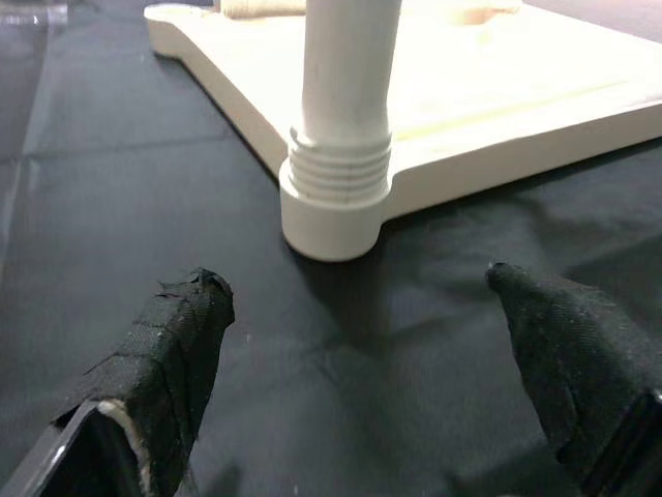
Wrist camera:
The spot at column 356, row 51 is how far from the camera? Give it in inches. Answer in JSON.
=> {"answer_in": 6.5}
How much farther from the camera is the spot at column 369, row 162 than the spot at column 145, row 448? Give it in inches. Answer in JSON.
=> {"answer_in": 5.2}
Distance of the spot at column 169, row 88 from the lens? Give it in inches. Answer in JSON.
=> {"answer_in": 15.5}
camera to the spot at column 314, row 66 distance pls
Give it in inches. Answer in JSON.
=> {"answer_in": 6.7}
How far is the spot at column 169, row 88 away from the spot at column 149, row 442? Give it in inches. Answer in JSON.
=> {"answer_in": 15.6}
